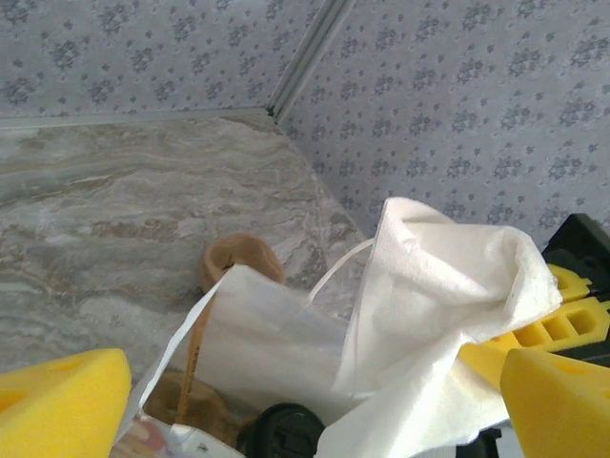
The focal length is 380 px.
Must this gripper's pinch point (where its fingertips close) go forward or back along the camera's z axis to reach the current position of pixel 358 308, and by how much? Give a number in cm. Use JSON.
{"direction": "forward", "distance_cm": 7.8}

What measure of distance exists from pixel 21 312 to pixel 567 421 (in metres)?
0.51

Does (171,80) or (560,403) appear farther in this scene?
(171,80)

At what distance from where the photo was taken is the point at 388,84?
2.527 feet

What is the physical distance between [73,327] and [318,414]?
29.9 cm

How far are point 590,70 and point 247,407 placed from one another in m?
0.68

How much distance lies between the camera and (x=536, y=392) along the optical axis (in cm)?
8.1

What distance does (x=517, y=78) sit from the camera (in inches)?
24.53

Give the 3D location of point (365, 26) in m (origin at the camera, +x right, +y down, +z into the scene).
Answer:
(0.115, -0.419, 0.766)

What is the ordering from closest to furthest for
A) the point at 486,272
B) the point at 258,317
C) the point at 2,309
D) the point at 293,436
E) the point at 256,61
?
1. the point at 486,272
2. the point at 258,317
3. the point at 293,436
4. the point at 2,309
5. the point at 256,61

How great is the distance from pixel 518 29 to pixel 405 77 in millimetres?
205

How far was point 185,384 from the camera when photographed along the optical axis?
345 mm

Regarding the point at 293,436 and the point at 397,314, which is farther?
the point at 293,436

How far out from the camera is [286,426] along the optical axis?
0.36 metres

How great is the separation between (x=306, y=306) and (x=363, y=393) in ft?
0.35

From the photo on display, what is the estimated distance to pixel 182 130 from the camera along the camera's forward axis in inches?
28.34

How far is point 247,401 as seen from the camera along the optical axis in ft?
1.41

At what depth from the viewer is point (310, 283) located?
66.2cm

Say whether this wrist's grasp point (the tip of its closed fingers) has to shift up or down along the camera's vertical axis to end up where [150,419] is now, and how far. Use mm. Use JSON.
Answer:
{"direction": "down", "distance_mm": 67}

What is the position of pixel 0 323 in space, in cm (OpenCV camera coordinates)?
(-33.4, 10.2, 39.9)

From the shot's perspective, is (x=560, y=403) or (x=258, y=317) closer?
(x=560, y=403)

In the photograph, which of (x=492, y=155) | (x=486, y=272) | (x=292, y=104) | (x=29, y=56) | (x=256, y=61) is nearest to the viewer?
(x=486, y=272)

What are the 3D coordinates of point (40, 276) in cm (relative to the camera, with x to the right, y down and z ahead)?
(-32.4, 5.6, 44.5)

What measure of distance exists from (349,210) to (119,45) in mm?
573

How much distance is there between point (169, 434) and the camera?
20.1 cm

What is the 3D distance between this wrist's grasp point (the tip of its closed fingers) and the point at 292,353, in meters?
0.26

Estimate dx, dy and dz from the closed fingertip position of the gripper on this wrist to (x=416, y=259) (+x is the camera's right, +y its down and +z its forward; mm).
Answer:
(43, -23, 63)
